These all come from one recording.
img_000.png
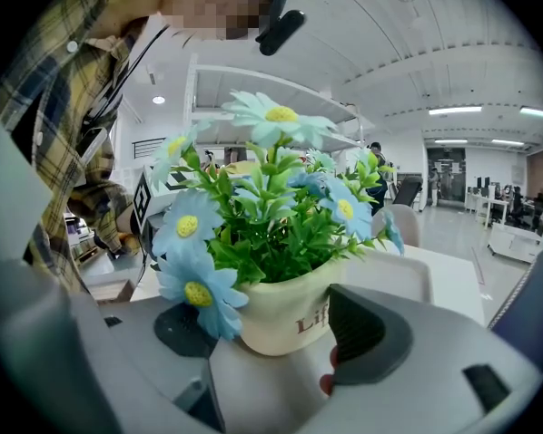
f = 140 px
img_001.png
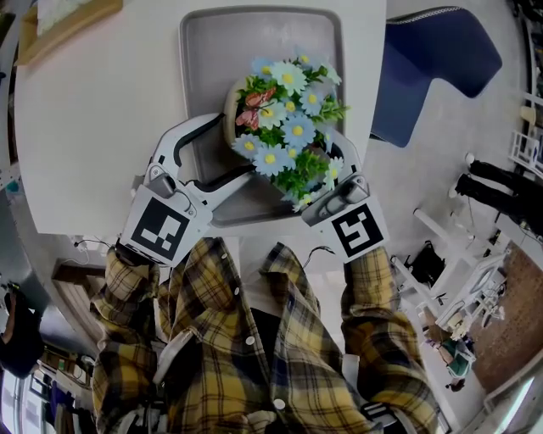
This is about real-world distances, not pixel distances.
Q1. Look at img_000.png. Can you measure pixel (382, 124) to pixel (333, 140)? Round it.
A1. 3.7 m.

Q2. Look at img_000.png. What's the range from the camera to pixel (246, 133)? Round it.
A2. 1.1 m.

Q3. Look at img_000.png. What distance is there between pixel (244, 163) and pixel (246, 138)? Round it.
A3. 0.4 m.

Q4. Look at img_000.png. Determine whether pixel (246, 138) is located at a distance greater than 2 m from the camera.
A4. No.

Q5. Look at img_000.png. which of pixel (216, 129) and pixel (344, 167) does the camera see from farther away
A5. Pixel (344, 167).

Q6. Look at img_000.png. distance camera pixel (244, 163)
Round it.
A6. 1.1 m.

